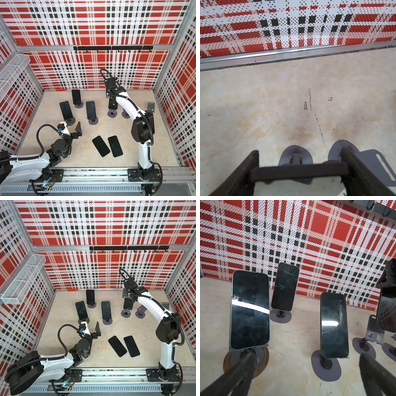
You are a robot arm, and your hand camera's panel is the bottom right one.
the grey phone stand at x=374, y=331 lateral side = Right.
